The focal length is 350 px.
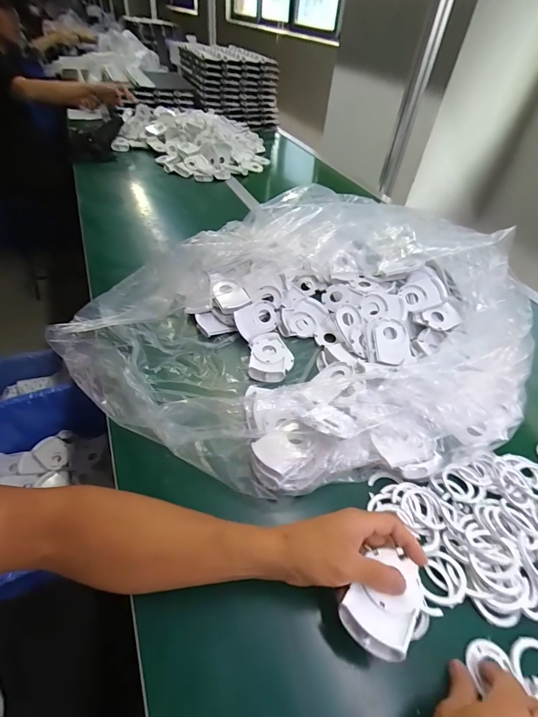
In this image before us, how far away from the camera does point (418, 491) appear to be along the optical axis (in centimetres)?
42.9

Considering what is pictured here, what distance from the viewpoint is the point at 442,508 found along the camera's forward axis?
1.372 ft

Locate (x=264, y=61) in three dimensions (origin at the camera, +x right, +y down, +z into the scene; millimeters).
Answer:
(-20, -1340, 1576)

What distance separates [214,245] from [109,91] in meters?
1.386

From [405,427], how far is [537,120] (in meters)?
1.659

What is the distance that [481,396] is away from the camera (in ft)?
1.525

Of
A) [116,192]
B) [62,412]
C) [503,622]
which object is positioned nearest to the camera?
[503,622]

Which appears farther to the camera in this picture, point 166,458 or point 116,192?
point 116,192

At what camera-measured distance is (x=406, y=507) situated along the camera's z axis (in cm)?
41.7

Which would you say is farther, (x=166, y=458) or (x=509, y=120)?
(x=509, y=120)

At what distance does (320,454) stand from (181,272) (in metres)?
0.438

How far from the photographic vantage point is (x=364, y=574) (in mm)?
319

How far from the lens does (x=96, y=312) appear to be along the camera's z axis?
579 millimetres

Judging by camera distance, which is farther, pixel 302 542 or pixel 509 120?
pixel 509 120

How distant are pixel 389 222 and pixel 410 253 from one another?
8.4cm

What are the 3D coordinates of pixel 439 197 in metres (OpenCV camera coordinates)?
(0.778, -0.735, 1.600)

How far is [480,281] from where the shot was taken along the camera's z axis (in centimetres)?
62.0

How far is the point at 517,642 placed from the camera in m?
0.340

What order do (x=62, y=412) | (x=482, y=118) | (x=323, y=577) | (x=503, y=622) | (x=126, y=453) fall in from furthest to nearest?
(x=482, y=118) → (x=62, y=412) → (x=126, y=453) → (x=503, y=622) → (x=323, y=577)

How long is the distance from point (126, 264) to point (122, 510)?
2.003 ft

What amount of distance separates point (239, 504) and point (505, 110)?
1.782 m

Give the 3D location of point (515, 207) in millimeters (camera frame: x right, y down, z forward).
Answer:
(1121, -685, 1590)

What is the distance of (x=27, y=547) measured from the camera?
1.010ft
